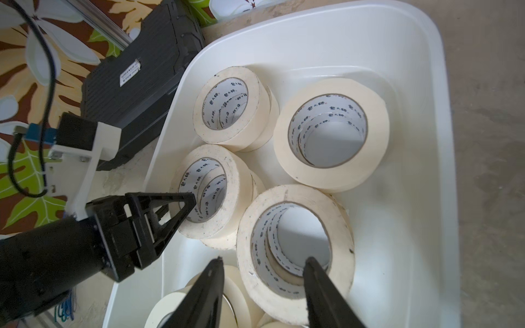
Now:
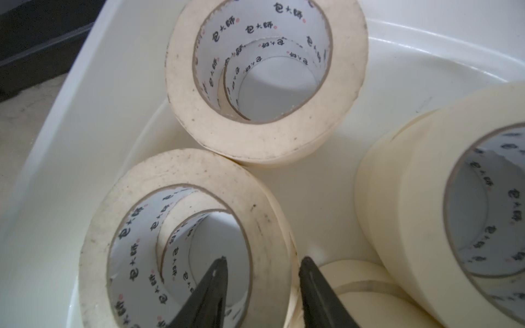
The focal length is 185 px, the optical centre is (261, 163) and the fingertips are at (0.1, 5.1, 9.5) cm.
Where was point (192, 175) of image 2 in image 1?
[204, 154]
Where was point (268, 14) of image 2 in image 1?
[230, 86]
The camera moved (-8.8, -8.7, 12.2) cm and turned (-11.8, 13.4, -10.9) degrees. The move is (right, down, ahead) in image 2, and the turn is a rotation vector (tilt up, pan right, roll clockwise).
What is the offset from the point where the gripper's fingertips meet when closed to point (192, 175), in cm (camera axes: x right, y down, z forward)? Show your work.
Match in image 1: (204, 154)
Lens distortion: small
Corrected for the turn = (204, 154) rotated by (11.8, -13.4, 10.9) degrees = (156, 95)
Parallax in y = 95 - 175 = -80 px
Pixels from centre = 95 - 163 = -68 px
Depth = (focal length * move down - pixels from centre * move ahead) / parallax = (185 * (-8.7) - (-68) * 12.2) / (-80) = (-1609.5 - (-829.6)) / (-80) = -779.9 / (-80) = 9.7 cm
Right of the camera = (x - centre x) * depth / focal length = (192 - 261) * 9.7 / 185 = -3.6 cm
Down from the camera = (y - centre y) * depth / focal length = (175 - 163) * 9.7 / 185 = 0.6 cm
Offset = (right, down, depth) - fingertips = (-3.6, 0.6, 9.7) - (0.1, 5.1, 9.5) = (-3.7, -4.5, 0.2) cm
Between the fingers? no
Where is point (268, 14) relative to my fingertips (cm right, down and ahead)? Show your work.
Match in image 1: (230, 86)
Lens distortion: small
Corrected for the turn = (230, 86) rotated by (11.8, -13.4, 10.9) degrees = (199, 19)
Parallax in x = 199 - 268 = -69 px
Pixels from centre = 199 - 261 = -62 px
Depth = (focal length * move right - pixels from centre * move ahead) / parallax = (185 * (-8.8) - (-62) * 12.2) / (-69) = (-1628 - (-756.4)) / (-69) = -871.6 / (-69) = 12.6 cm
Right of the camera: about 0.5 cm
Down from the camera: about -9.5 cm
Offset = (right, down, depth) - fingertips = (0.5, -9.5, 12.6) - (0.1, 5.1, 9.5) = (0.4, -14.6, 3.1) cm
Between the fingers? no
